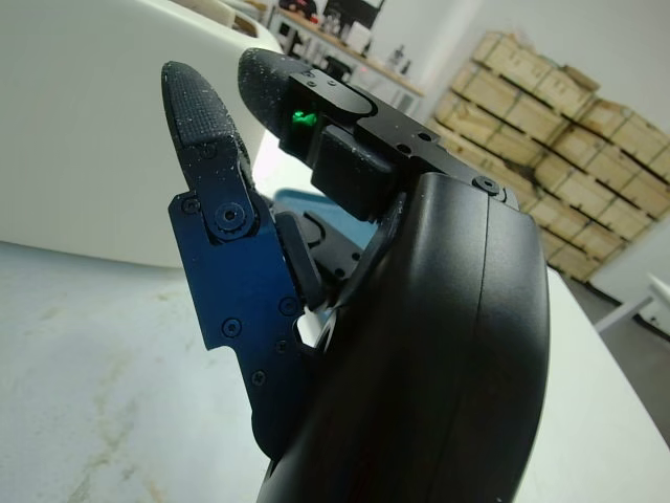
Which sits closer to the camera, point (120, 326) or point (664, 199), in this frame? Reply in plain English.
Between point (120, 326) and point (664, 199), the lens is nearest to point (120, 326).
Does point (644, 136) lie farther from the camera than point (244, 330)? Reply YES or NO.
YES.
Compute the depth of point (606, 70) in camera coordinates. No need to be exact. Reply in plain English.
From where the picture was taken, point (606, 70) is about 8 feet away.
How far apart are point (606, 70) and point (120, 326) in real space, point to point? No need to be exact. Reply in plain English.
Straight-line distance, point (606, 70) to point (120, 326): 12 feet.
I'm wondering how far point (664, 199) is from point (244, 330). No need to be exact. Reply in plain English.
Taking depth into account, point (244, 330) and point (664, 199) are 12 feet apart.
